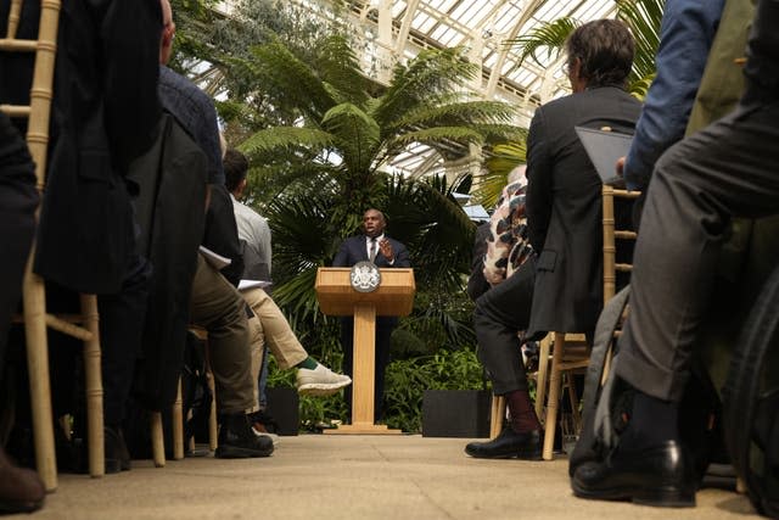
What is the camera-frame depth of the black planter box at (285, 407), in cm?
751.6
